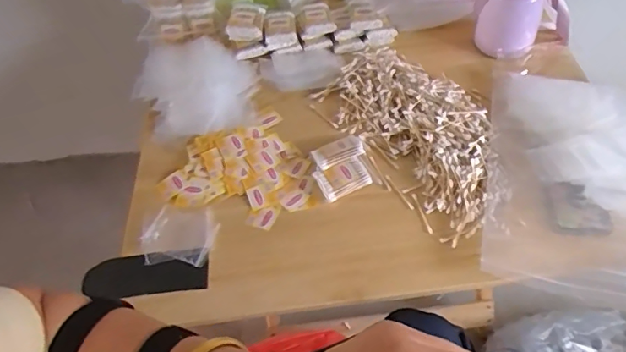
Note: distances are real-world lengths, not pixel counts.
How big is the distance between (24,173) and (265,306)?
121.1 cm

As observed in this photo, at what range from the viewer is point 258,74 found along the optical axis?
2.903 feet

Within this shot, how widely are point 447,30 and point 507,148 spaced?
321 mm

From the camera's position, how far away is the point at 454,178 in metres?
0.69

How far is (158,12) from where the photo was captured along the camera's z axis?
91.5cm

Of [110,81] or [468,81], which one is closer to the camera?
[468,81]

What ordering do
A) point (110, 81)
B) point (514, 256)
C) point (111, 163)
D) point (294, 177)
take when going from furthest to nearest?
1. point (111, 163)
2. point (110, 81)
3. point (294, 177)
4. point (514, 256)

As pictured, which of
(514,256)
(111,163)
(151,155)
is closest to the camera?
(514,256)

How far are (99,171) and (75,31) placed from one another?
69.0cm

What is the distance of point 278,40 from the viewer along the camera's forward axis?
2.932 feet

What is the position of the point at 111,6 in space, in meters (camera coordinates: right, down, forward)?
(-0.359, -0.302, 0.903)

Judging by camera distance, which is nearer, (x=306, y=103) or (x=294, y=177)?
(x=294, y=177)

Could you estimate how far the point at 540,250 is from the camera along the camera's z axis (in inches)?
24.47

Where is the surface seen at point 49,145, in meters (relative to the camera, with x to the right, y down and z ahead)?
(-0.661, -0.077, 1.282)

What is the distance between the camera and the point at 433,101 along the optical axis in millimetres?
769

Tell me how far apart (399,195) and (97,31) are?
64.0 cm

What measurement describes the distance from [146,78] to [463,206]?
0.57 m

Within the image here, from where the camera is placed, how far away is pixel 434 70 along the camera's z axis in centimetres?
89.2

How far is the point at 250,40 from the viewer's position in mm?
895

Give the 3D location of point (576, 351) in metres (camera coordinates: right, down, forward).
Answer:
(0.552, 0.367, 1.000)

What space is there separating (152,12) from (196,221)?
0.43 meters

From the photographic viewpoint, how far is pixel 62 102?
1097 millimetres

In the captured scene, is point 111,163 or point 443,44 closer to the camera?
point 443,44
